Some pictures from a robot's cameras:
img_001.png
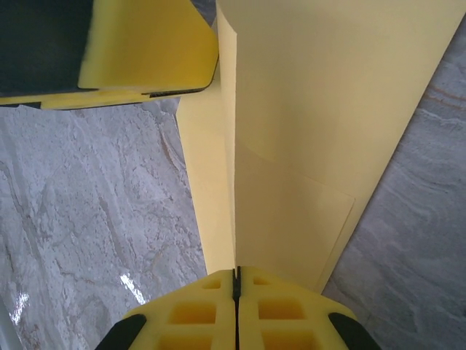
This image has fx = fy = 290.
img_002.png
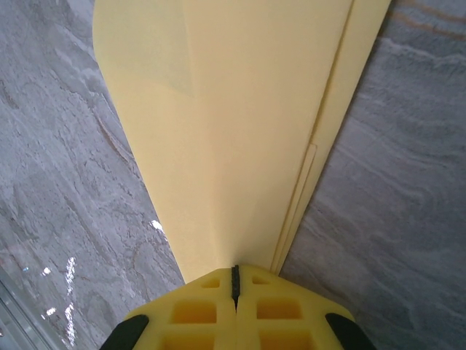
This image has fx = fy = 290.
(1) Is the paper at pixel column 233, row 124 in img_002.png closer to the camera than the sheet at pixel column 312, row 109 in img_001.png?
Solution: Yes
